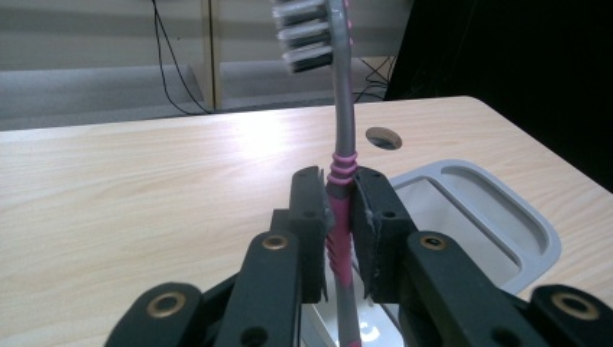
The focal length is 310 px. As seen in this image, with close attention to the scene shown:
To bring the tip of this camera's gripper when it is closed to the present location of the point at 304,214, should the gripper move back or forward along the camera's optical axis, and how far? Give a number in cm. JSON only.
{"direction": "back", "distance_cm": 3.4}

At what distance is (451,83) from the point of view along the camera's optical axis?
1290 mm

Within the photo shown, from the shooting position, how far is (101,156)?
309 mm

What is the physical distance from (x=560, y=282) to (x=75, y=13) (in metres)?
1.445

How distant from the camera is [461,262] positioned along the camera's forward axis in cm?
6.4

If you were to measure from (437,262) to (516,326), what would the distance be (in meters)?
0.018

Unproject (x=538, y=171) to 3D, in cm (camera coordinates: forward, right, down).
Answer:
(40.9, 30.5, -0.3)

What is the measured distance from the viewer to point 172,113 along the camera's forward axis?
4.745 feet

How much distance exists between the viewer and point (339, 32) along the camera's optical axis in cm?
8.3

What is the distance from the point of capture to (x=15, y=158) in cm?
29.1

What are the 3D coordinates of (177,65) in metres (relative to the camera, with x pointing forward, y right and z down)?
(1.281, -0.531, -0.443)

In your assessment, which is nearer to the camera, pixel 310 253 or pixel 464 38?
pixel 310 253

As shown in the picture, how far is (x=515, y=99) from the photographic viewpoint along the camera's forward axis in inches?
40.92

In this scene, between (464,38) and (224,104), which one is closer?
(464,38)

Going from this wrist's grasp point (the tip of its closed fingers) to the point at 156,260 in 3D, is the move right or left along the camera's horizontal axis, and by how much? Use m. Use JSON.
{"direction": "left", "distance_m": 0.124}

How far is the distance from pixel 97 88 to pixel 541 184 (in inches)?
69.25

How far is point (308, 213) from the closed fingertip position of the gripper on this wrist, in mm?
34

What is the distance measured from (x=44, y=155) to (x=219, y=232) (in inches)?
7.58

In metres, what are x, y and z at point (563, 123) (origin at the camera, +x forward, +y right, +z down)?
(0.913, 0.752, -0.147)

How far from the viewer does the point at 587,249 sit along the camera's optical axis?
0.318m

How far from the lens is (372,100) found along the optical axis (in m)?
1.864

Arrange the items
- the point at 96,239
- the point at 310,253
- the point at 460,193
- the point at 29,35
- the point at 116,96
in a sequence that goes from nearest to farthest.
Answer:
the point at 310,253 < the point at 460,193 < the point at 96,239 < the point at 29,35 < the point at 116,96

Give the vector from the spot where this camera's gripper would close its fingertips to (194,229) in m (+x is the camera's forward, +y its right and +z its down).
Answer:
(0.150, -0.104, 0.039)

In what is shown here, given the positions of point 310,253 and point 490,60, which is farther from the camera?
point 490,60

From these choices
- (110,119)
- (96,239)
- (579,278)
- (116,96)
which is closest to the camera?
(96,239)

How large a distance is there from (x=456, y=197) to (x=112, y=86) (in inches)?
69.48

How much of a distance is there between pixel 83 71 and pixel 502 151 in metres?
1.870
